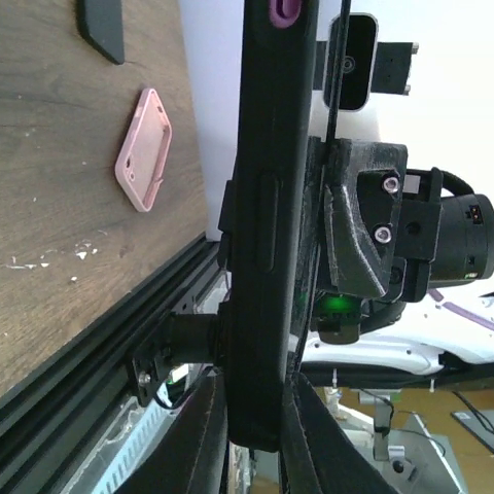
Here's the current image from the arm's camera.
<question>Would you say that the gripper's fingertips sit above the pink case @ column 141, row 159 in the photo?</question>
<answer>No</answer>
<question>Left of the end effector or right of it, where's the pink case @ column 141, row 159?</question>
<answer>Left</answer>
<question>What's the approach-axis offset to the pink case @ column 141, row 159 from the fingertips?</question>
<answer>0.409 meters</answer>
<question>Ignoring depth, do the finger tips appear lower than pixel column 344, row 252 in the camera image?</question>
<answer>Yes</answer>
